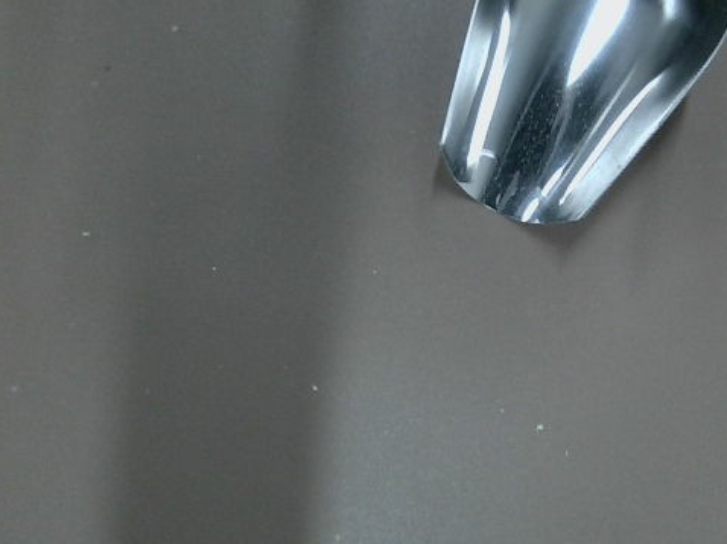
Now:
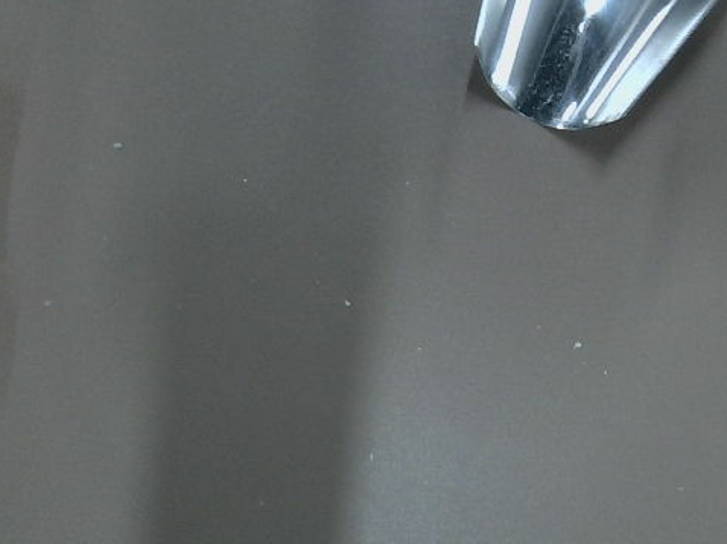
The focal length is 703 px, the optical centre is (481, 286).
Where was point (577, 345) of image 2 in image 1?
[541, 428]
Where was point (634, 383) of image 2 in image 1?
[596, 465]
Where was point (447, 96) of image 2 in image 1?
[415, 188]
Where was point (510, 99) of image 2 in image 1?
[475, 192]
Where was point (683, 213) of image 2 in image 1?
[643, 301]
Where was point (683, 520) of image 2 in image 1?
out of view
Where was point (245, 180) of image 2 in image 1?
[215, 269]
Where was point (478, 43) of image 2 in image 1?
[445, 140]
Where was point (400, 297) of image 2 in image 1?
[368, 382]
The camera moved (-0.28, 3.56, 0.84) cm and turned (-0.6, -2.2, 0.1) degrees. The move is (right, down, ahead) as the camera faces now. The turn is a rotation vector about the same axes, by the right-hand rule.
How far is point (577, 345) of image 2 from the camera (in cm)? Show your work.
Same point in image 1: (541, 428)
Lens distortion: small
Without the rotation = (541, 428) rotated by (0.6, 2.2, -0.1) degrees = (568, 421)
Parallax in y = 421 - 345 = 76 px
Pixels from centre = 421 - 286 = 135 px
Depth = (focal length · move down - pixels from centre · move ahead) / parallax = (703 · 3.56 - 135 · 0.84) / 76 = (2502.68 - 113.4) / 76 = 2389.28 / 76 = 31.4 cm
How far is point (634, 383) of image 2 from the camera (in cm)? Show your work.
Same point in image 1: (596, 465)
Lens distortion: small
Without the rotation = (596, 465) rotated by (0.6, 2.2, -0.1) degrees = (624, 458)
Parallax in y = 458 - 383 = 75 px
Pixels from centre = 458 - 286 = 172 px
Depth = (focal length · move down - pixels from centre · move ahead) / parallax = (703 · 3.56 - 172 · 0.84) / 75 = (2502.68 - 144.48) / 75 = 2358.2 / 75 = 31.4 cm
